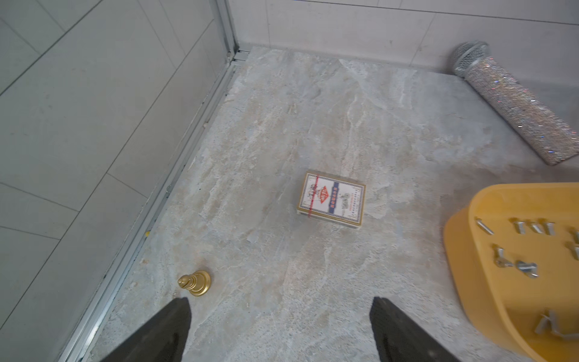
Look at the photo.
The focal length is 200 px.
the spot at pixel 195,164 vs the small printed card box farther: The spot at pixel 195,164
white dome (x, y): No white dome in view
